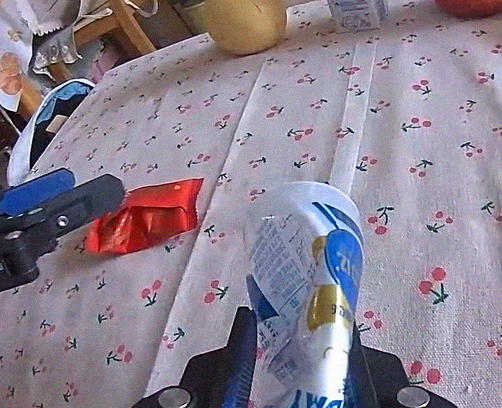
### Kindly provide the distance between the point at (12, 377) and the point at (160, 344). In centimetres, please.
About 13.4 centimeters, straight-line.

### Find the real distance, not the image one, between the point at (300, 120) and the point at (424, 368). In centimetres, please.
They're about 19.1 centimeters apart.

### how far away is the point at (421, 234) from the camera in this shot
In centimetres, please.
It's 18.2 centimeters away.

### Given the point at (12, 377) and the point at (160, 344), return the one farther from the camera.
My answer is the point at (12, 377).

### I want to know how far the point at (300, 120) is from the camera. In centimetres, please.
Roughly 28.4 centimeters from the viewpoint.

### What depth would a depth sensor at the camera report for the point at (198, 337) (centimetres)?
It's about 19.7 centimeters away.

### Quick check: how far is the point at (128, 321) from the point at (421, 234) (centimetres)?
My estimate is 16.6 centimeters.

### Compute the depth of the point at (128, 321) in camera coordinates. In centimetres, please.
That's 22.4 centimeters.

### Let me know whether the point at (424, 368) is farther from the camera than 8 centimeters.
Yes

